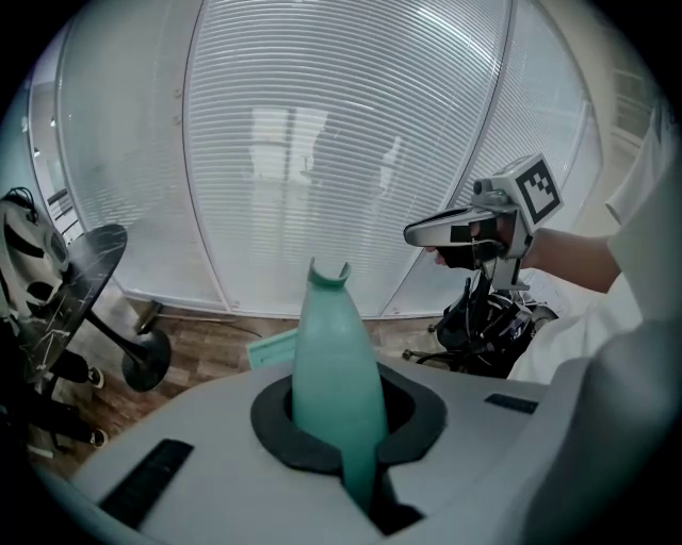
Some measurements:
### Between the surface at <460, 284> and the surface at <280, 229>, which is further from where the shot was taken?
The surface at <460, 284>.

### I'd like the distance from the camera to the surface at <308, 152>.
0.483 m.

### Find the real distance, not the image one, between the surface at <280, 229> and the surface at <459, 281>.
1.324 m.

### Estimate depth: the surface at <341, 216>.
0.671 m.

